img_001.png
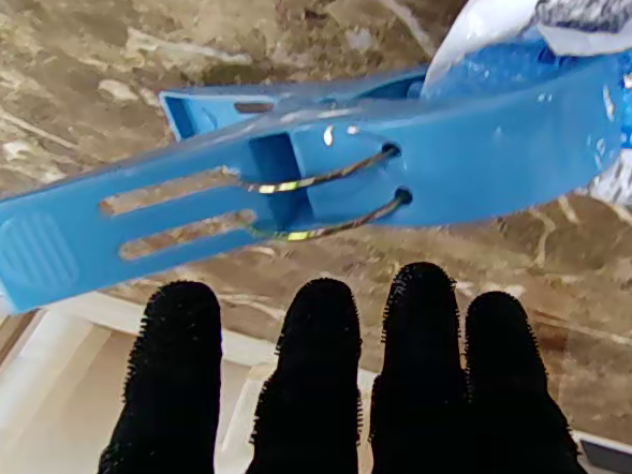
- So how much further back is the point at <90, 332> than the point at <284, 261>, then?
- Around 10.8 inches deeper.
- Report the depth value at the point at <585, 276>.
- It's roughly 8.9 inches from the lens.
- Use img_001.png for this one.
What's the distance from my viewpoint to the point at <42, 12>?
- 8.5 inches or so.
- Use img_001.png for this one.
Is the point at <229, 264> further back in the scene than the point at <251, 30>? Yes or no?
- yes
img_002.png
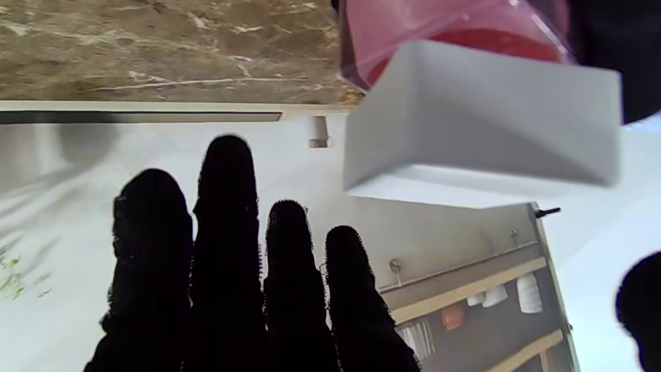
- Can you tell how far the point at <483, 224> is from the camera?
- It's roughly 36.9 inches from the lens.
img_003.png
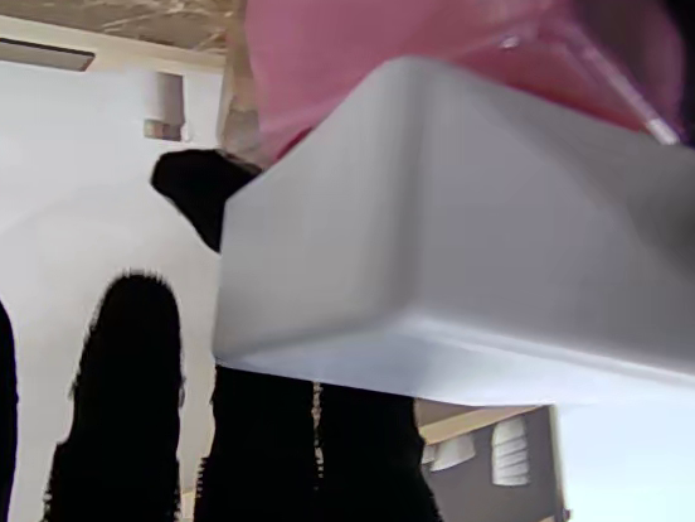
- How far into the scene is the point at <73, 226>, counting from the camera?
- I'd estimate 24.8 inches.
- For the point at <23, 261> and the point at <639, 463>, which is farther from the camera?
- The point at <639, 463>, by depth.
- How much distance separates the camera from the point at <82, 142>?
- Roughly 25.4 inches from the viewpoint.
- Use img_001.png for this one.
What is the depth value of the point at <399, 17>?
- The depth is 6.2 inches.
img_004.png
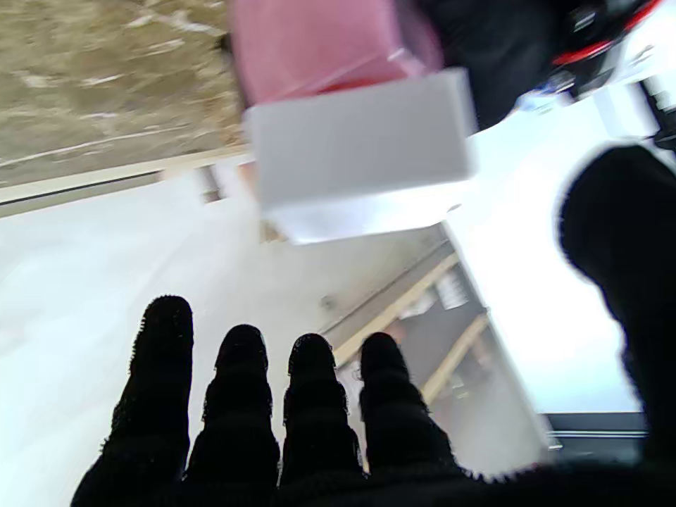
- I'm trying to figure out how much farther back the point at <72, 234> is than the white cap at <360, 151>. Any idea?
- Just about 16.7 inches.
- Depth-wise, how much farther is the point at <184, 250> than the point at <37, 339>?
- The point at <184, 250> is 6.3 inches farther back.
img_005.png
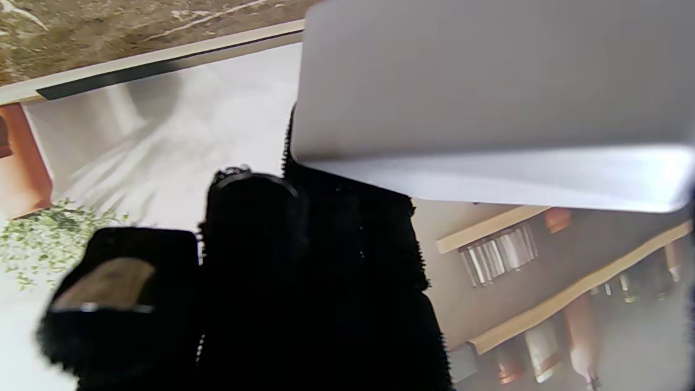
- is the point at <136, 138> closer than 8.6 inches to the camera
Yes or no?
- no
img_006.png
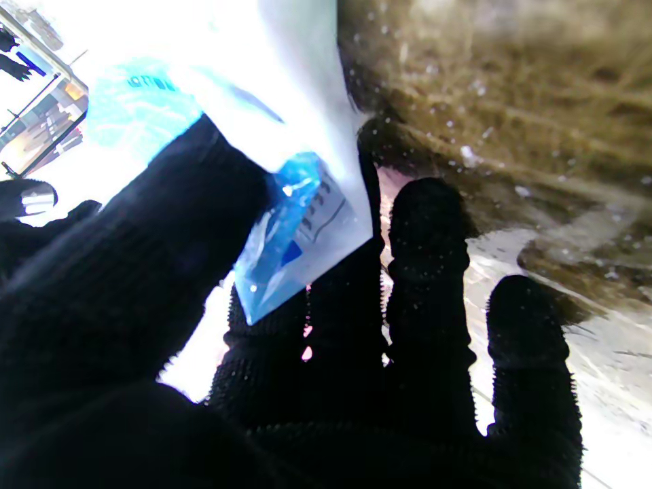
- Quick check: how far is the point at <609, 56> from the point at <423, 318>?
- Roughly 2.7 inches in a straight line.
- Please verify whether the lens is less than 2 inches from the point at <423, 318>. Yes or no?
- no
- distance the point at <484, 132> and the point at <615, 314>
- Close to 2.2 inches.
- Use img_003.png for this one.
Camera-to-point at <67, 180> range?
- Its depth is about 24.8 inches.
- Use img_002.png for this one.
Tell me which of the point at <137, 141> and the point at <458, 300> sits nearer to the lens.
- The nearer one is the point at <137, 141>.
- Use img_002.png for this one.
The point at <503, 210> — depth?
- About 39.0 inches from the camera.
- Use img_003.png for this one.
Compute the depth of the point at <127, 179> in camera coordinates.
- About 26.6 inches.
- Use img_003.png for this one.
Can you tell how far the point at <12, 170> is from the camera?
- 23.3 inches, roughly.
